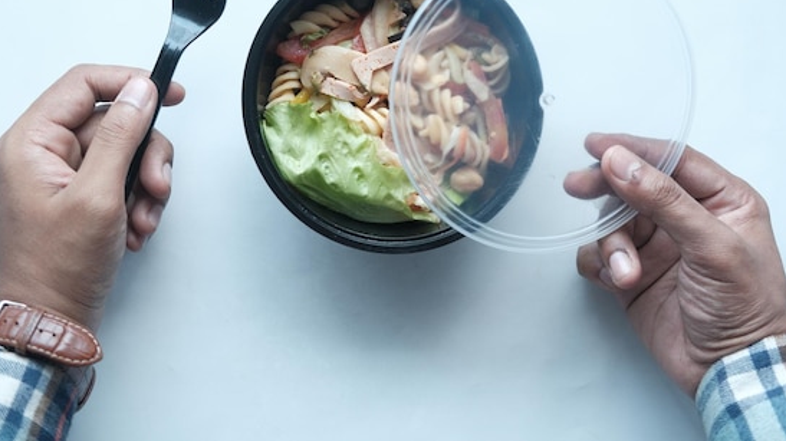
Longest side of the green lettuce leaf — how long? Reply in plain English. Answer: Roughly 10.6 cm.
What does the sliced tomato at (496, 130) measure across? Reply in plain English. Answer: Best guess: 1.0 cm.
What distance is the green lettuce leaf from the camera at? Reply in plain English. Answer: Its depth is about 71.3 cm.
